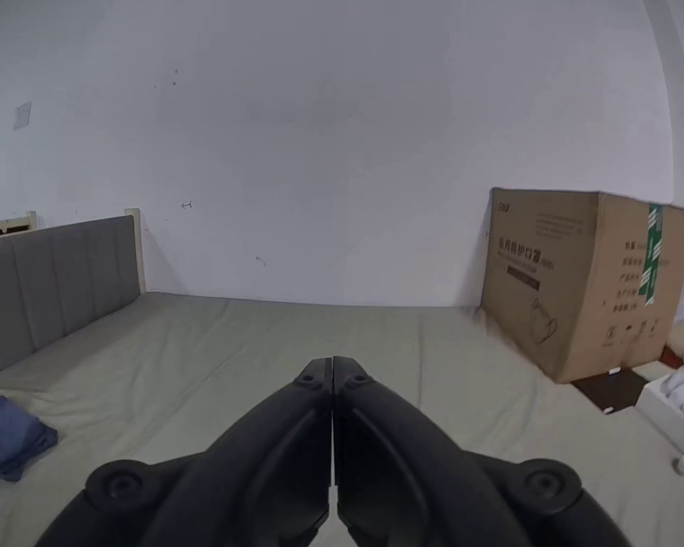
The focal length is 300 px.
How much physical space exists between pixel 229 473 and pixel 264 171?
116.8 centimetres

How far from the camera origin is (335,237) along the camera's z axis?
3.821 feet

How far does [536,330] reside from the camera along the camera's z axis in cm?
79.2

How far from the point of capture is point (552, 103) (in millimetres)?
968

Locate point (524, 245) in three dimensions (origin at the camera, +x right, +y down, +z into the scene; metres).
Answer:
(0.603, -0.076, 0.885)

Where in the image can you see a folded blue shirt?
(4, 435)

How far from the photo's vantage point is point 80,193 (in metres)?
1.124

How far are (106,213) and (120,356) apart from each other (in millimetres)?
867

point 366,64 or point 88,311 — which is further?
point 366,64

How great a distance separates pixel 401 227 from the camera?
115.1cm

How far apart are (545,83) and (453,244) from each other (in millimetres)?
849

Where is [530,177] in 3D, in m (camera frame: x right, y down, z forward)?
(0.800, -0.382, 1.075)

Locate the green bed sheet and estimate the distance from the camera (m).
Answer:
(260, 357), 0.793 m

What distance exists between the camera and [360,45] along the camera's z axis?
37.59 inches

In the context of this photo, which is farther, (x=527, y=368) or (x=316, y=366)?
(x=527, y=368)

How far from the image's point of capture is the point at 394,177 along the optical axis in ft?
3.607

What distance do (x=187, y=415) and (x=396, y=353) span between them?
22.40 inches

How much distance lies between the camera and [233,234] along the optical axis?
3.829 feet

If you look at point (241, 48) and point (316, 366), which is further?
point (241, 48)
